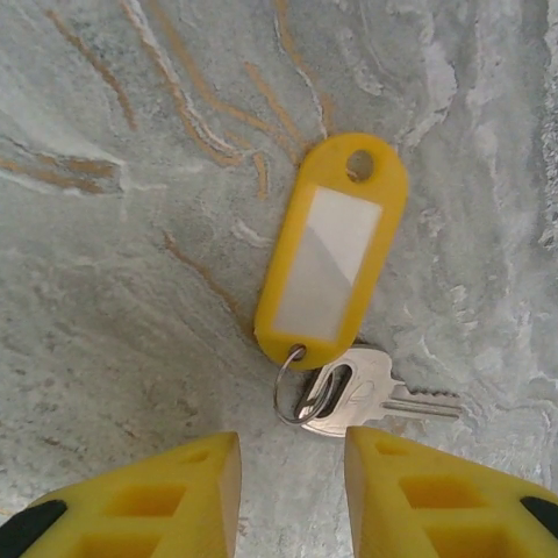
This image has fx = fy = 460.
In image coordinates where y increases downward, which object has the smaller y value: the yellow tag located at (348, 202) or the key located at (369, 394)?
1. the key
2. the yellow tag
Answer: 2
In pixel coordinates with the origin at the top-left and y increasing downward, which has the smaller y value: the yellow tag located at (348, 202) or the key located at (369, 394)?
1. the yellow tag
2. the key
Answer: 1
